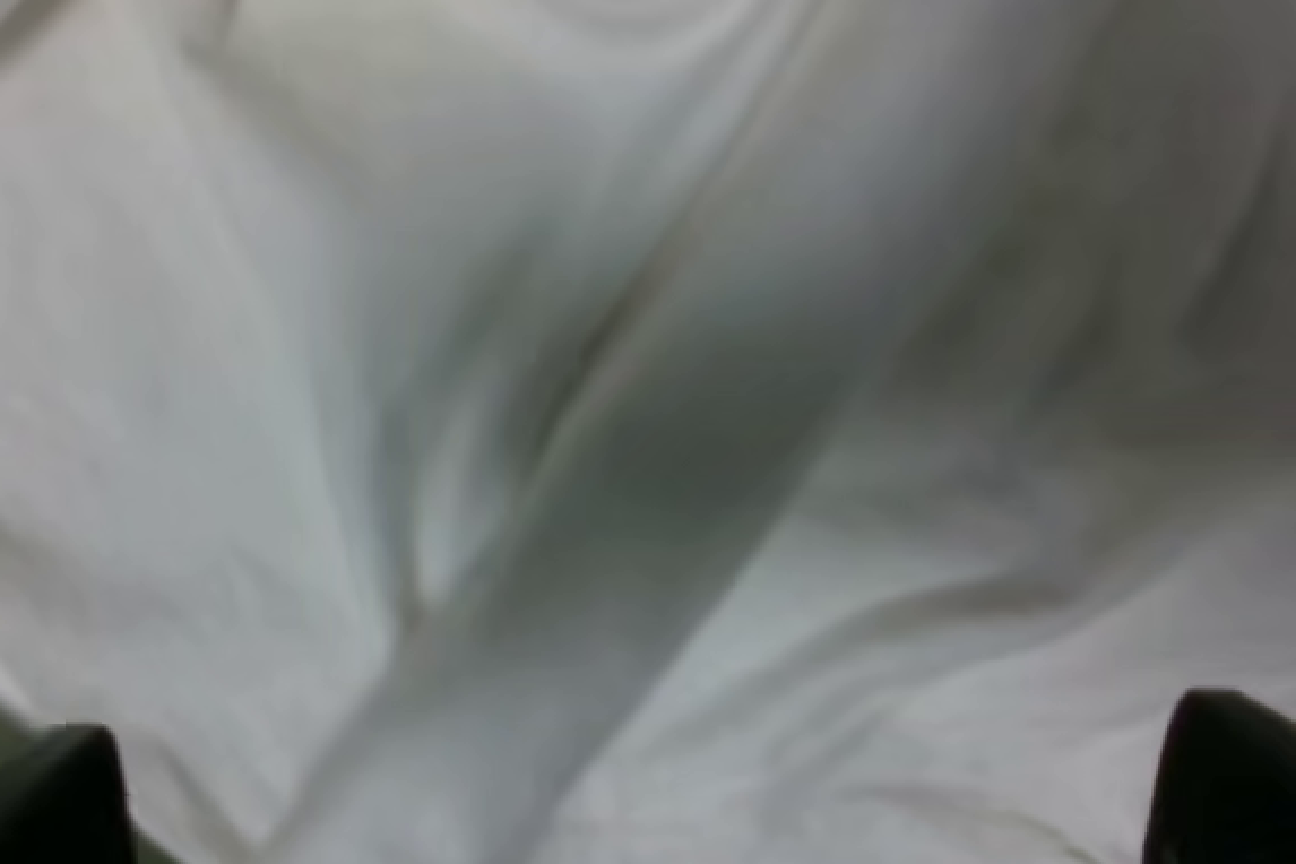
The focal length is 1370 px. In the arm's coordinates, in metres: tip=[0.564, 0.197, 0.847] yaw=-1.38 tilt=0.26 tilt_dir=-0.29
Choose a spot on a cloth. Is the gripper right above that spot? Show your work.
Cloth: pixel (614, 430)
Going straight down, the gripper lands at: (527, 561)
Error right in the image ≈ 0.015 m
Error up in the image ≈ 0.020 m
Image right, in the arm's axes = (cos(yaw), sin(yaw)) = (cos(-1.38), sin(-1.38)) = (0.190, -0.982)
Image up, in the arm's axes = (-sin(yaw), cos(yaw)) = (0.982, 0.190)
Move = error right · image right + error up · image up = 0.015 · (0.190, -0.982) + 0.020 · (0.982, 0.190) = (0.022, -0.011) m
Goal = tip + move = (0.564, 0.197) + (0.022, -0.011) = (0.586, 0.186) m
Distance to move = √(0.022² + (-0.011)²) = 0.025 m
Lined up (within 0.02 m)? 0.025 ≥ 0.02, so no
